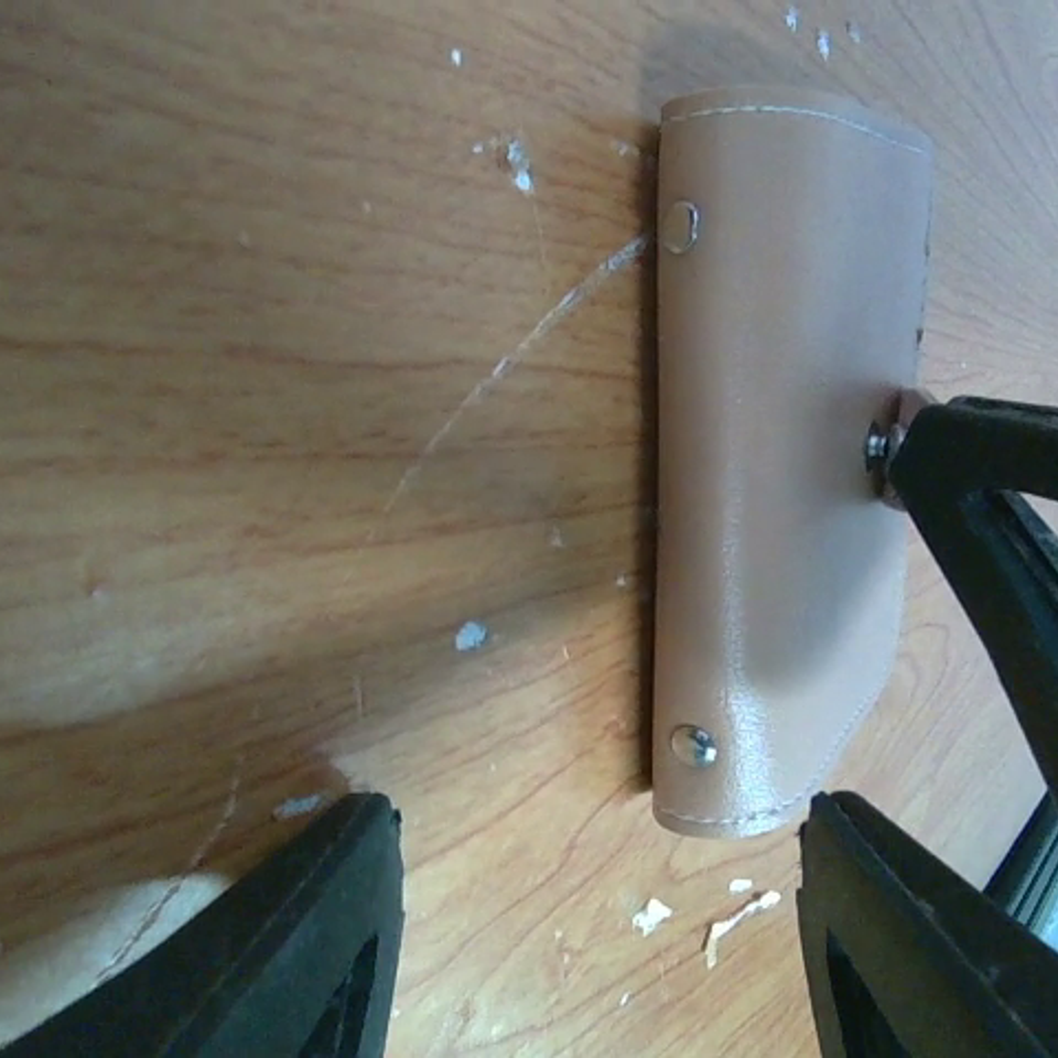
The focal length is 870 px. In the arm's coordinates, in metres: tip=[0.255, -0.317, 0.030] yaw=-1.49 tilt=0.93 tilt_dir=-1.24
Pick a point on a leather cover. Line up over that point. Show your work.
Leather cover: at (794, 298)
Spot straight below the gripper: (462, 788)
Error right in the picture ≈ 0.047 m
Error up in the picture ≈ 0.059 m
Picture right, in the arm's axes = (cos(yaw), sin(yaw)) = (cos(-1.49), sin(-1.49)) = (0.081, -0.997)
Picture up, in the arm's axes = (-sin(yaw), cos(yaw)) = (0.997, 0.081)
Move = error right × picture right + error up × picture up = 0.047 × (0.081, -0.997) + 0.059 × (0.997, 0.081) = (0.063, -0.042) m
Target = tip + move = (0.255, -0.317) + (0.063, -0.042) = (0.318, -0.359) m
Distance to move = √(0.063² + (-0.042)²) = 0.076 m
Already lined up (within 0.02 m)? 0.076 ≥ 0.02, so no
